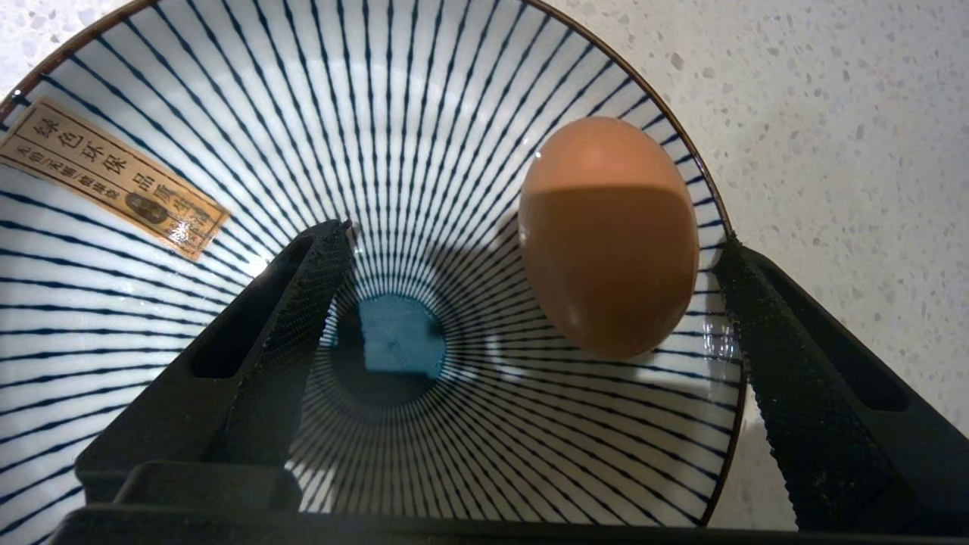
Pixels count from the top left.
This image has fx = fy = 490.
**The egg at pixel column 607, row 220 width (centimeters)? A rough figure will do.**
That'd be about 4 cm.

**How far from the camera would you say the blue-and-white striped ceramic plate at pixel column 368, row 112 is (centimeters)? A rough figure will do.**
Roughly 12 cm.

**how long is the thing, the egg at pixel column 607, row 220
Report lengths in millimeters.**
Somewhere around 58 mm.

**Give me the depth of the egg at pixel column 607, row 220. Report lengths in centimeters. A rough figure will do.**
11 cm or so.

